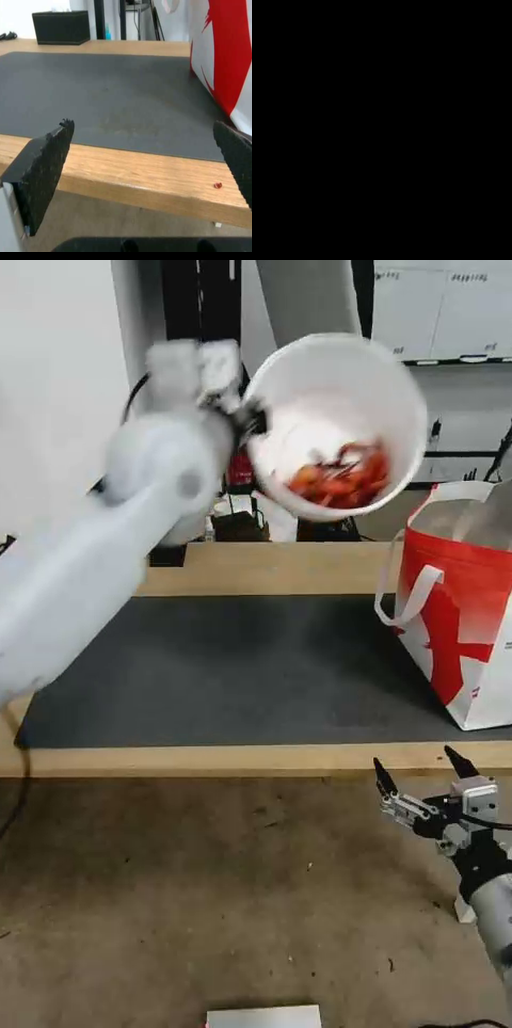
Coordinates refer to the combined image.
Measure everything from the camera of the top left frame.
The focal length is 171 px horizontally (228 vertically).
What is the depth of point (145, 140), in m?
0.265
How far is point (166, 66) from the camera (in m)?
0.493
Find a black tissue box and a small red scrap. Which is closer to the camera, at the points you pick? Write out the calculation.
Black tissue box: at (61, 22), depth ≈ 70.0 cm
Small red scrap: at (218, 184), depth ≈ 20.5 cm
Depths: 20.5 < 70.0
Closer: small red scrap
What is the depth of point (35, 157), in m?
0.084
